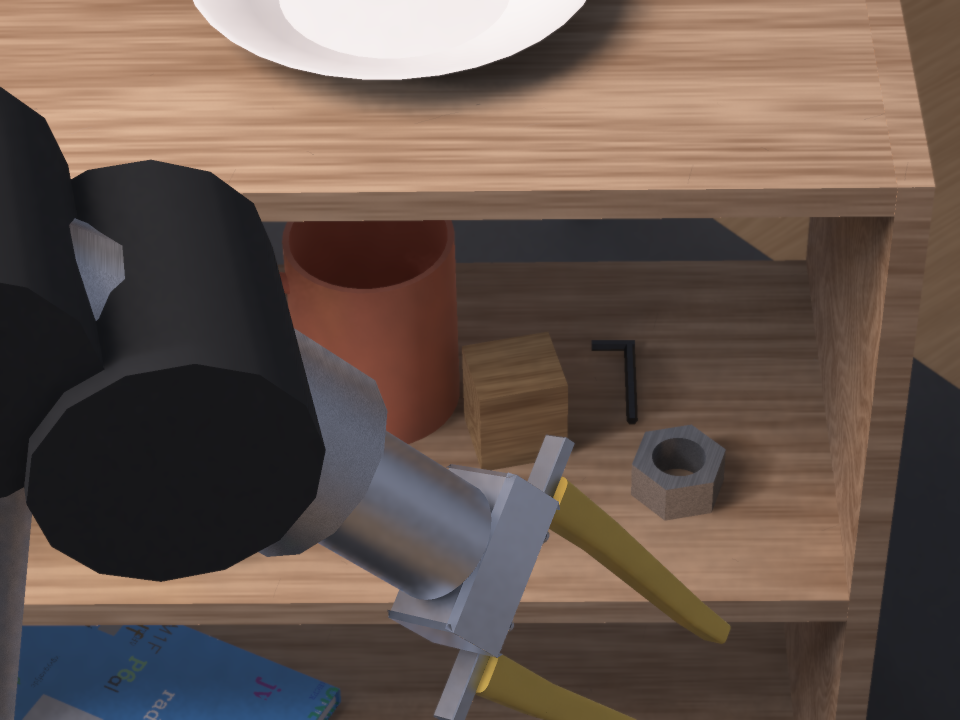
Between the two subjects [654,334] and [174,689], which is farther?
[174,689]

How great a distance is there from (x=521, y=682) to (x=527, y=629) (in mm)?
532

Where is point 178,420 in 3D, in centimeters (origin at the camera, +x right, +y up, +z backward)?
(-8.8, -1.8, -74.4)

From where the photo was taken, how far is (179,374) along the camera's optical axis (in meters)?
0.732

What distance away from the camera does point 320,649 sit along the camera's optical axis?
4.668 feet

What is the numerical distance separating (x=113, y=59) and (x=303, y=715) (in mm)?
462

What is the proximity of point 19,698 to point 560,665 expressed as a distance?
0.973 ft

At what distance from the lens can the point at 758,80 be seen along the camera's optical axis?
3.347 ft

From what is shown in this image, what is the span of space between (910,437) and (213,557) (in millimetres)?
845

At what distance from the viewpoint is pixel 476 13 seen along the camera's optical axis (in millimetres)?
1051

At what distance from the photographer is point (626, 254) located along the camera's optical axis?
5.535 feet

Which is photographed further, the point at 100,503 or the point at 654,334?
the point at 654,334

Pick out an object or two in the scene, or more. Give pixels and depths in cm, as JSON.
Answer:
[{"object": "hex key", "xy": [629, 371], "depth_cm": 123.4}, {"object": "block", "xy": [513, 398], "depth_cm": 116.5}]

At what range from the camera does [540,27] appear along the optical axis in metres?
1.018

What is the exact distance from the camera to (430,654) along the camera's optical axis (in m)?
1.419

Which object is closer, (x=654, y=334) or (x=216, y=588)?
(x=216, y=588)

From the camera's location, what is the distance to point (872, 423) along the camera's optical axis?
3.457 feet

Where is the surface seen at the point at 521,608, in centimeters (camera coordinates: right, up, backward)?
(1.9, -11.1, -113.5)
